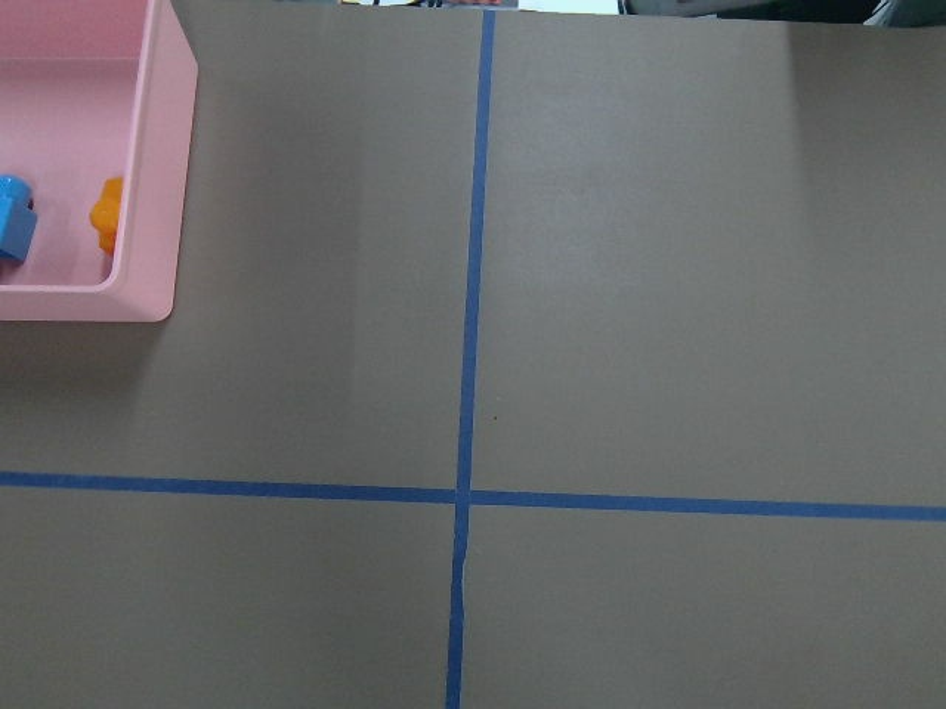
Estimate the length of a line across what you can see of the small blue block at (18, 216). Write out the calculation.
True size ≈ 6.0 cm
Edge pixels: (18, 179), (18, 260)
Apparent size = 260 − 179 = 81 px
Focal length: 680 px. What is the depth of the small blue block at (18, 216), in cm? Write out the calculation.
Depth = focal length × true size / apparent size = 680 × 6.0 / 81 = 50.4 cm
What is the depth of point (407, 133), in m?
0.545
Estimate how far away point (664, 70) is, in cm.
56.2
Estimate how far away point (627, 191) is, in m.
0.537
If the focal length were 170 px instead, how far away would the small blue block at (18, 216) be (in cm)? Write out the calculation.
Depth = focal length × true size / apparent size = 170 × 6.0 / 81 = 12.6 cm
